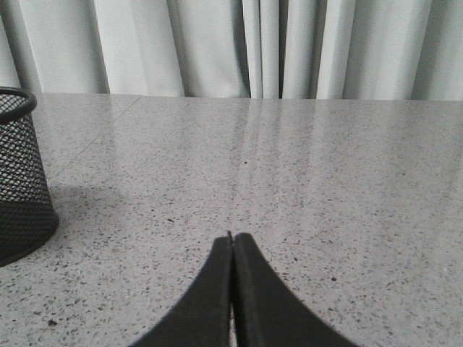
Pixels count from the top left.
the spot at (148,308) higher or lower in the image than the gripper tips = Lower.
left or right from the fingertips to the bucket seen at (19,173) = Left.
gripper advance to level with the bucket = 11.3 cm.
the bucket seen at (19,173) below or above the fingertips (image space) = Above.
